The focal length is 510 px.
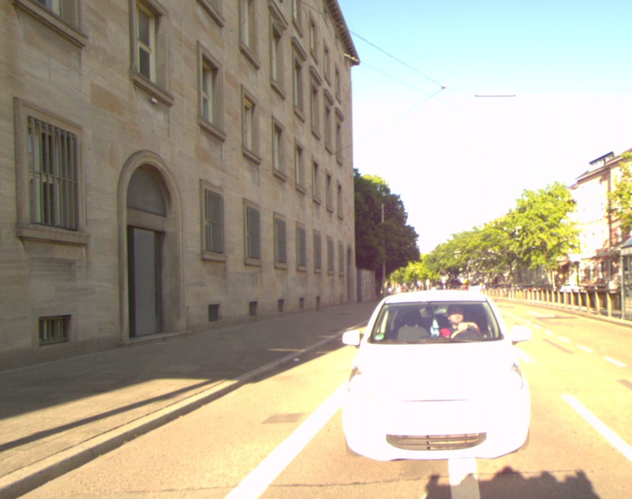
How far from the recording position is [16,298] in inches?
409

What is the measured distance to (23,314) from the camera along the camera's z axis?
10.5 meters

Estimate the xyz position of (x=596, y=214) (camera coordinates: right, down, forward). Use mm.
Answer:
(35705, -4730, 59337)

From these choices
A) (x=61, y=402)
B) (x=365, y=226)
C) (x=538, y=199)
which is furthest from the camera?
(x=538, y=199)

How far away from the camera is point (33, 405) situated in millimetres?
7952

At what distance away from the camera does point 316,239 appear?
30.0 meters

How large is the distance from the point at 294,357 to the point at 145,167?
6.10 metres

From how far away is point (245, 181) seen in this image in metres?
20.5

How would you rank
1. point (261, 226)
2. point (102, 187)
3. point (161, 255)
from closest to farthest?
point (102, 187)
point (161, 255)
point (261, 226)

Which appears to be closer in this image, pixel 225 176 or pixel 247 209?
pixel 225 176

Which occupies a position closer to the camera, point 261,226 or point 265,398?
point 265,398

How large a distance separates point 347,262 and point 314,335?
2151cm

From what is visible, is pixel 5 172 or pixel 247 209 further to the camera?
pixel 247 209

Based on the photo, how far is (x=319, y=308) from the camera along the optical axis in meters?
30.3

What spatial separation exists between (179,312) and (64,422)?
849 centimetres

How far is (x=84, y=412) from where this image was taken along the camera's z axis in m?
7.52

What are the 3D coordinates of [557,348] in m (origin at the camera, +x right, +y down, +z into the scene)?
(5.83, 2.37, 11.26)

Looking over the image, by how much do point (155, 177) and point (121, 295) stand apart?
3571 mm

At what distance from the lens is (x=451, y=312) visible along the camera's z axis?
5.37 metres

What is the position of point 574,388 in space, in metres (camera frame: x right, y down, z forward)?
(3.94, 2.11, 6.99)

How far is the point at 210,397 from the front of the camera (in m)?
8.24

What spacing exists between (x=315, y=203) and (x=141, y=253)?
659 inches

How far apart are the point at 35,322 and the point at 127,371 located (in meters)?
1.76
